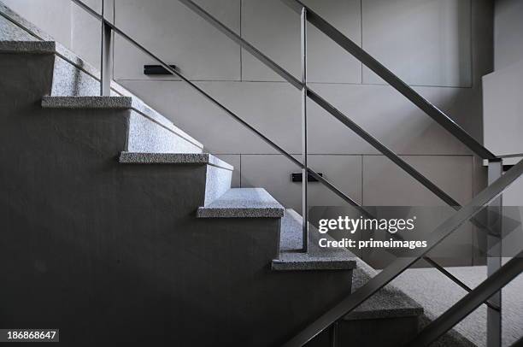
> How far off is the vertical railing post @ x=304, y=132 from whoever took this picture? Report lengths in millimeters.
about 1333 millimeters
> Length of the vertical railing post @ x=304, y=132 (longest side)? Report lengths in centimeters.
about 85.0 centimeters
